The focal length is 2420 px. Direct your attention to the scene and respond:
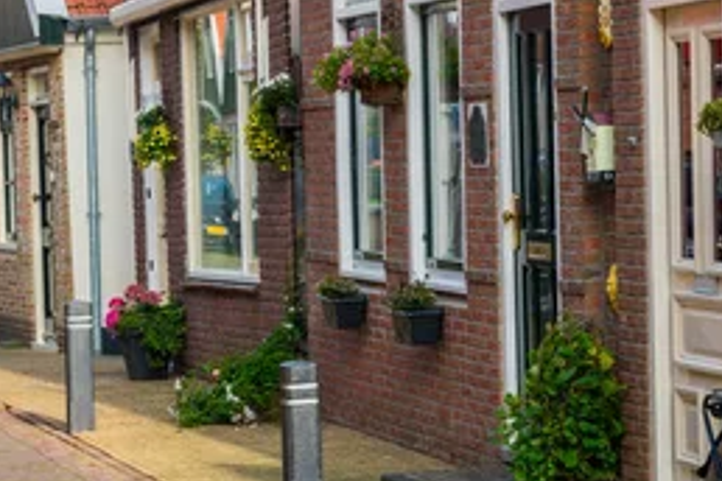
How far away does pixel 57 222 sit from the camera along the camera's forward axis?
23.7 meters

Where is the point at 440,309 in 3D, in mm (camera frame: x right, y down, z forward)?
(456, 391, 13822)

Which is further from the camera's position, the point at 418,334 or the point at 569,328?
the point at 418,334

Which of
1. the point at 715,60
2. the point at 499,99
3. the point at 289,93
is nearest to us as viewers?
the point at 715,60

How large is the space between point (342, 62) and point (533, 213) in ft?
7.36

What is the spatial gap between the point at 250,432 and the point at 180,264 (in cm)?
415

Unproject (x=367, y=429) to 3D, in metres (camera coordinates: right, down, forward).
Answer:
(0.05, 1.20, 15.38)

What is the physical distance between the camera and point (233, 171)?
18.8 m

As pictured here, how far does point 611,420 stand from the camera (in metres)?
11.4

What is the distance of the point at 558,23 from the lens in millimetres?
11814

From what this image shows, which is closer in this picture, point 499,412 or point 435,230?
point 499,412

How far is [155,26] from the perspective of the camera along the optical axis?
21.0 metres

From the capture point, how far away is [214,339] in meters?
19.3

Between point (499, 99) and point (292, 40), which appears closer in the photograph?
point (499, 99)

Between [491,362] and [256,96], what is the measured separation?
415cm

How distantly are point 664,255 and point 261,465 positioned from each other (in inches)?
161

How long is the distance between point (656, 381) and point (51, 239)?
46.0 feet

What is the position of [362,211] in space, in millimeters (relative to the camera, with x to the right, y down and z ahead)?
(9, -189, 15581)

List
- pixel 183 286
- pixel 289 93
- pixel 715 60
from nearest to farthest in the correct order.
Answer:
pixel 715 60, pixel 289 93, pixel 183 286

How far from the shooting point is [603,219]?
38.5 feet

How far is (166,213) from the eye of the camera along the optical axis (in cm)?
2070

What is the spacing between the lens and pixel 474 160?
13315mm

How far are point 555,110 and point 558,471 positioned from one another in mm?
1832
